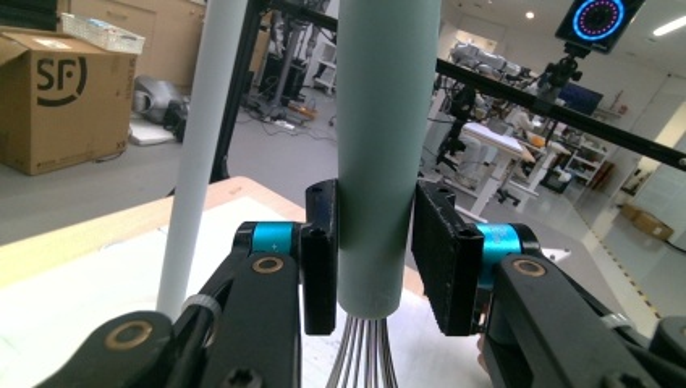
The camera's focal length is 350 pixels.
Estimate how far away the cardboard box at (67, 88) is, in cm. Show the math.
Actual size ≈ 56.6 cm
Endpoints: (67, 36), (67, 165)
Size in pixels = 165 − 36 = 129 px
Distance = focal length × actual size / size in pixels = 350 × 56.6 / 129 = 153.6 cm
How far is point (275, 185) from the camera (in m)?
2.28
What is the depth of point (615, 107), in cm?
508.7
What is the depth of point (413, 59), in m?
0.08
